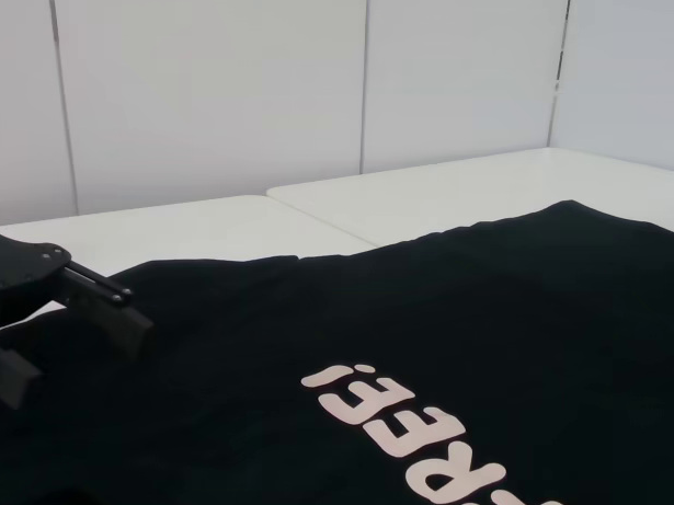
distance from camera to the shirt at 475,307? 53.7 centimetres
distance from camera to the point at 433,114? 102.4 centimetres
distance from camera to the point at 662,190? 92.4 centimetres
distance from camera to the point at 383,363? 44.7 centimetres
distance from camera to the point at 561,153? 114.8 centimetres
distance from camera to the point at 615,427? 38.2 centimetres
